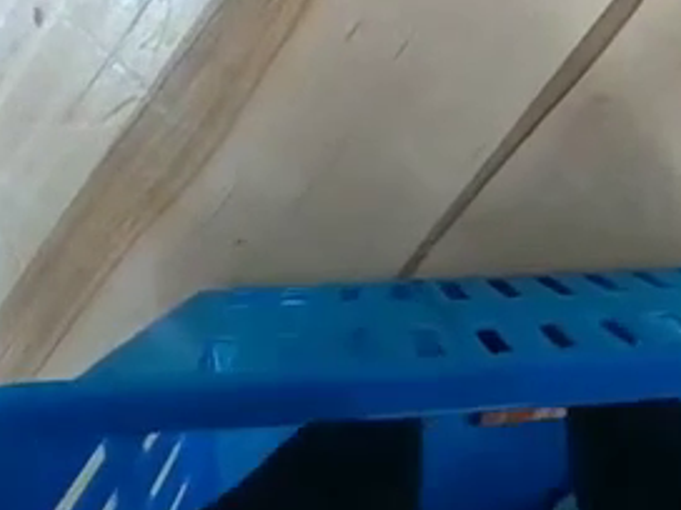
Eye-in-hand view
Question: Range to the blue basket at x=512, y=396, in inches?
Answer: 2.8

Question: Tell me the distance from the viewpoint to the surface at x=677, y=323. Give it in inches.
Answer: 3.4

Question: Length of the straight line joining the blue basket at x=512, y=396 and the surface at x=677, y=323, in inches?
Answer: 1.1

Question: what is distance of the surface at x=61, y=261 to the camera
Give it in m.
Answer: 0.120

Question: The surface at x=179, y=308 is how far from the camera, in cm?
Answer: 11.2

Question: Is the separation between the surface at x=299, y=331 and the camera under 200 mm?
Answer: Yes

